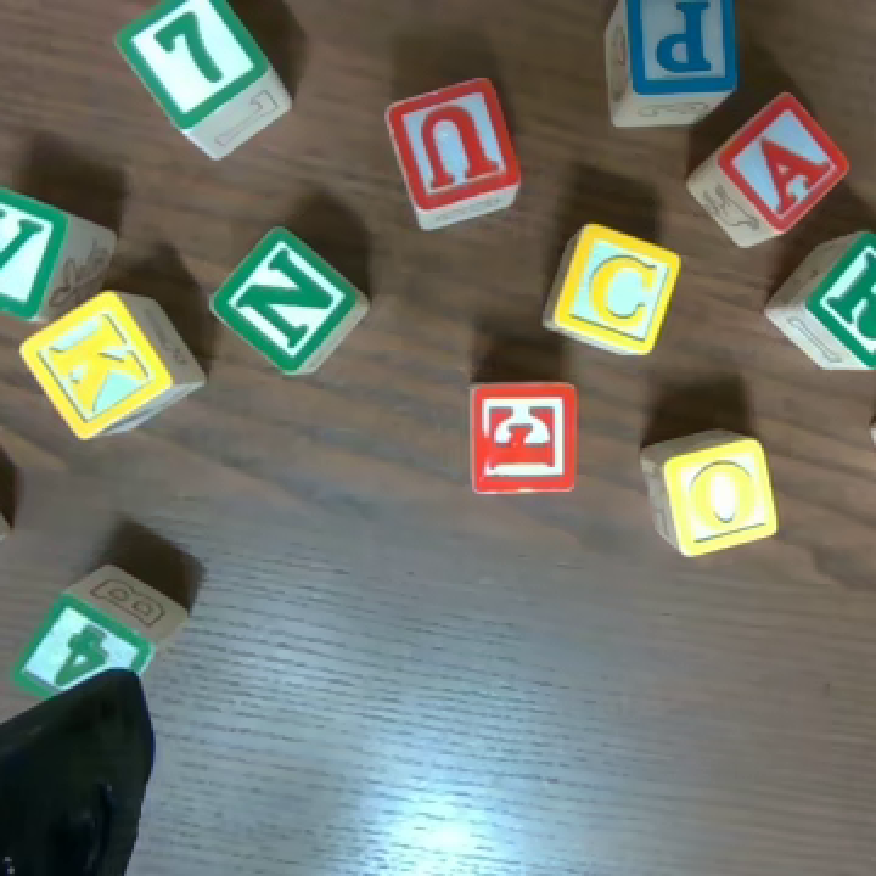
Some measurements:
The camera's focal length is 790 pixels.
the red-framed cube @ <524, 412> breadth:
0.029 meters
